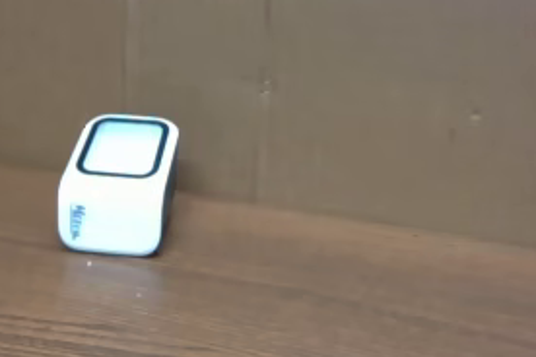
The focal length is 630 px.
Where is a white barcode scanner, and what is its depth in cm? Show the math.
Pixel: (117, 187)
Endpoints: (64, 179), (172, 189)
Span in pixels = √((172 - 64)² + (189 - 179)²) = 108 px
True span ≈ 9.1 cm
Depth = focal length · true span / span in pixels = 630 · 9.1 / 108 = 53.1 cm
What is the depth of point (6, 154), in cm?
74.1
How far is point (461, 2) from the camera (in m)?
0.516
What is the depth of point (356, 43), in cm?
55.7
